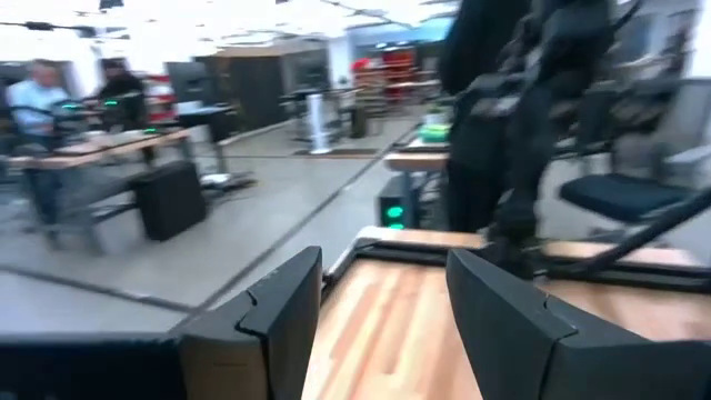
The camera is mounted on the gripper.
Who is nearer to the camera, the spot at [386, 219] or the spot at [340, 296]? Tell me briefly.
Answer:
The spot at [340, 296].
Estimate how far from the lens the spot at [402, 56] is. Measure in cm. Roughly is fine. Tell me briefly.
Answer:
Depth: 564 cm.
The spot at [208, 267] from the spot at [386, 219], distance in cm? Roughly is fine. Tell me briefly.
Answer:
They're about 150 cm apart.
Find the distance between the spot at [244, 47] and the camera. Measure in cm. Roughly is fine. Tell me briefly.
Answer:
Roughly 543 cm.
